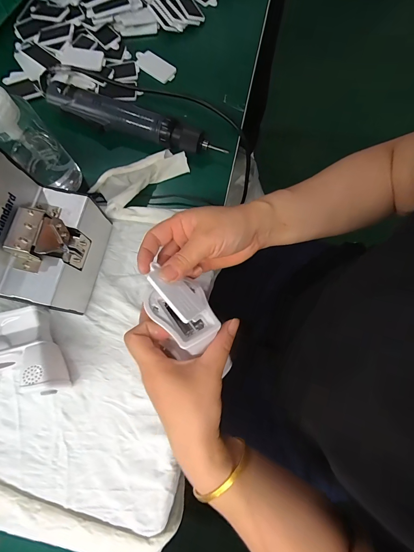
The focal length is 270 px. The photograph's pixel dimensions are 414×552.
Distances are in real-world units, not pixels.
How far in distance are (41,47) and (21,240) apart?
1.244 feet

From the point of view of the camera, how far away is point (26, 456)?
12.16 inches

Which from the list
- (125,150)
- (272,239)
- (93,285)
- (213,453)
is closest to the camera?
(213,453)

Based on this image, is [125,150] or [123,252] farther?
[125,150]

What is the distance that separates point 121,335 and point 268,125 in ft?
3.519

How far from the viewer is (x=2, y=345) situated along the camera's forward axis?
0.939ft

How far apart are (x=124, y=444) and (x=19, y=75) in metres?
0.545

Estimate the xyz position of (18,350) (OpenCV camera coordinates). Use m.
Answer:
(-0.199, 0.078, 0.288)

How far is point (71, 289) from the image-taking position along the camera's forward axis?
336 millimetres

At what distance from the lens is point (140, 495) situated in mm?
298

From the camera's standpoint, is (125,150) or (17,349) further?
(125,150)

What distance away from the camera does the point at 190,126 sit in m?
0.416

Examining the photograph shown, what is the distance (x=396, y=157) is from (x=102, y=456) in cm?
46.8

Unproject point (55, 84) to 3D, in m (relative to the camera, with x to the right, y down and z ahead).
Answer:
(-0.214, -0.269, 0.385)

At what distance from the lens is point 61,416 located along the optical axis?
315 millimetres

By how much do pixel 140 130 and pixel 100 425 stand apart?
14.92 inches

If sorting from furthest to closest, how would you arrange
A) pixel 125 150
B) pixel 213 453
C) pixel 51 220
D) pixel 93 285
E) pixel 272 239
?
pixel 125 150
pixel 93 285
pixel 272 239
pixel 51 220
pixel 213 453

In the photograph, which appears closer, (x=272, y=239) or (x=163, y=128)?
(x=272, y=239)

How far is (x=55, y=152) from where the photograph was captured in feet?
1.156

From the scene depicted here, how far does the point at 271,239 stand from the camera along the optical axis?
1.029ft

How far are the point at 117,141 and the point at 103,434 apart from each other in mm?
383

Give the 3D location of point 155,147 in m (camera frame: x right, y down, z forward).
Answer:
(-0.072, -0.179, 0.381)

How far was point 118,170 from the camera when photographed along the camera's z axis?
380 millimetres
